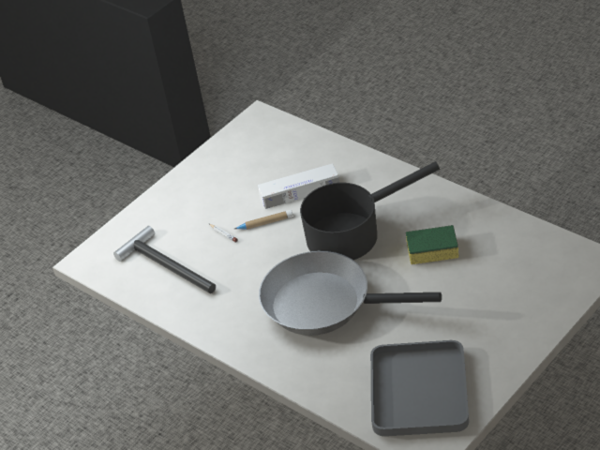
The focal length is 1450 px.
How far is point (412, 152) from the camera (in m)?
4.555
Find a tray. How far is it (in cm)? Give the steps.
Location: (418, 388)
Endpoints: (371, 391), (466, 385)
Size in the image = √((466 - 371)² + (391 - 385)²) = 95 px
Actual size ≈ 19.4 cm
Distance = focal length · actual size / size in the image = 1450 · 19.4 / 95 = 296.1 cm
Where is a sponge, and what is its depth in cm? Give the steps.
Location: (432, 245)
Endpoints: (408, 248), (456, 241)
Size in the image = √((456 - 408)² + (248 - 241)²) = 49 px
Actual size ≈ 10.8 cm
Distance = focal length · actual size / size in the image = 1450 · 10.8 / 49 = 319.6 cm
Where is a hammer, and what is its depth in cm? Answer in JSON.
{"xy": [161, 259], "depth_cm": 332.6}
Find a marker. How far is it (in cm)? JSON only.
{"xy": [265, 219], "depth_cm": 339.2}
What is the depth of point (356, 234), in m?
3.230
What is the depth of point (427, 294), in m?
3.068
